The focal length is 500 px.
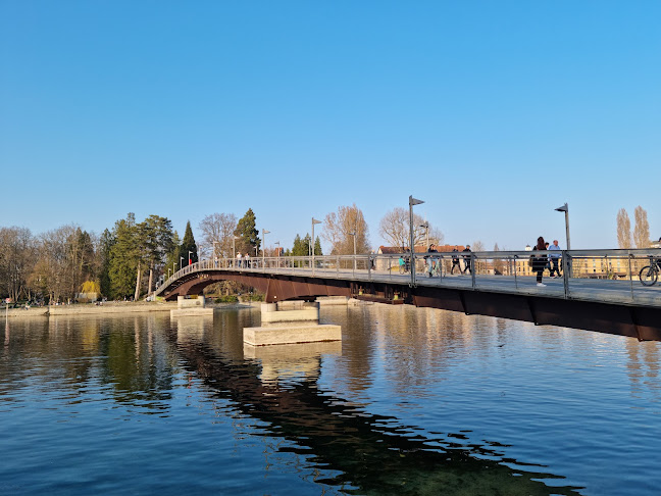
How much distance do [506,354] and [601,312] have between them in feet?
70.3

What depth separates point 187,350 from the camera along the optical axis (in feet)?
145

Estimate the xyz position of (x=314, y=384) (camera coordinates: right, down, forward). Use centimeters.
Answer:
(-90, 771, 2809)

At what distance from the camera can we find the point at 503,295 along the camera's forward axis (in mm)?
19172

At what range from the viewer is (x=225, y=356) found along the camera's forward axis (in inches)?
1570

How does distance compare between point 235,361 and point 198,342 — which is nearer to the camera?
point 235,361

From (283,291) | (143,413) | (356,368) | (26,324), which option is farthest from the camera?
(26,324)

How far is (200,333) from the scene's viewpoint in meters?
58.8

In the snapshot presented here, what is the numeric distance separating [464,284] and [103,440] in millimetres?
15369

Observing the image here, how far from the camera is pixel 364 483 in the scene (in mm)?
13945

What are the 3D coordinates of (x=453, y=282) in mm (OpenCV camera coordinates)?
(5679, 1579, 22922)

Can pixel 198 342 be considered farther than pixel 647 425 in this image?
Yes

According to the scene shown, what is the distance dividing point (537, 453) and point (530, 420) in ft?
11.7

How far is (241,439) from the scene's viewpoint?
18.4 meters

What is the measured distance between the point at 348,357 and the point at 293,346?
29.7ft

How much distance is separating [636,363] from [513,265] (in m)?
17.9

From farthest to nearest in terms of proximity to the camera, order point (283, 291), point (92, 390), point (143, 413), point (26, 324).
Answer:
point (26, 324), point (283, 291), point (92, 390), point (143, 413)

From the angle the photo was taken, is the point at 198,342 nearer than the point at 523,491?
No

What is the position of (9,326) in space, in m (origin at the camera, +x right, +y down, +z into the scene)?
(-47.00, 11.43, 72.69)

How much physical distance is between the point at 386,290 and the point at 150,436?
13.5 m

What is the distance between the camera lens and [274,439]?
60.8 feet

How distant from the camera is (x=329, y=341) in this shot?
46.4m

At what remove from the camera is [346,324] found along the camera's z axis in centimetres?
6444
